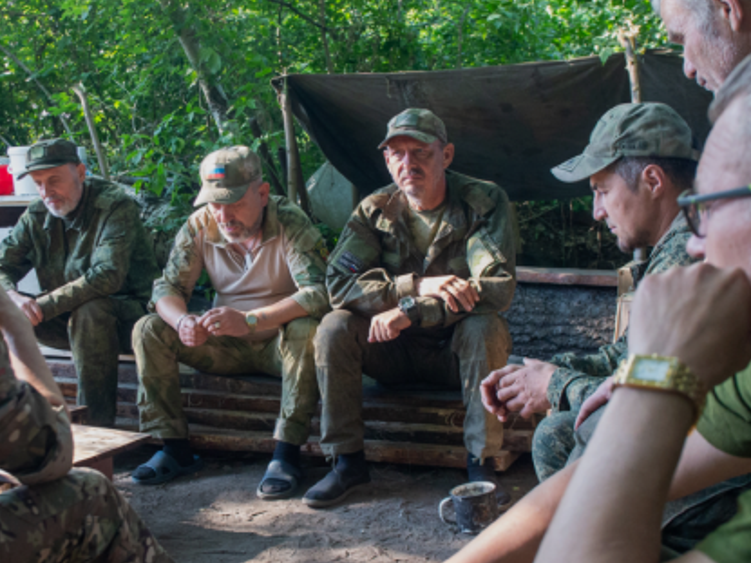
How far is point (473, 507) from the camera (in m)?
3.428
